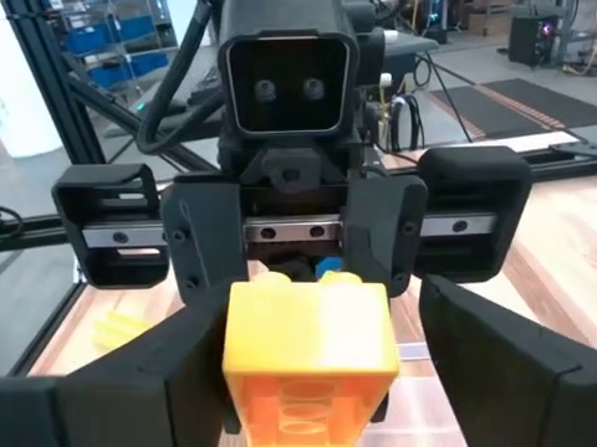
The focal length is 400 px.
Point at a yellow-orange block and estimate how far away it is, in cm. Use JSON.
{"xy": [310, 349], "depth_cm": 7.5}
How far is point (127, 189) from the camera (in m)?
0.170
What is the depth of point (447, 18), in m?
5.748
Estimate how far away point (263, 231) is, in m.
0.168
